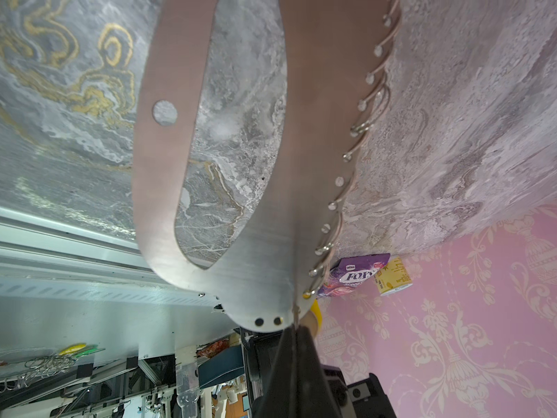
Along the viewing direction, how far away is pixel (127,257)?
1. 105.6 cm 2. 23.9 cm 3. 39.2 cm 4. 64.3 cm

2

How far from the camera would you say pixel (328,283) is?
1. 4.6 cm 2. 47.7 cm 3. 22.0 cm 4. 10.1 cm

2

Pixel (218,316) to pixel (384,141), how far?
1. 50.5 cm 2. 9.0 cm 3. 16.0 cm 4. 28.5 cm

1

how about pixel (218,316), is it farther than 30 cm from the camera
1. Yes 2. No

1

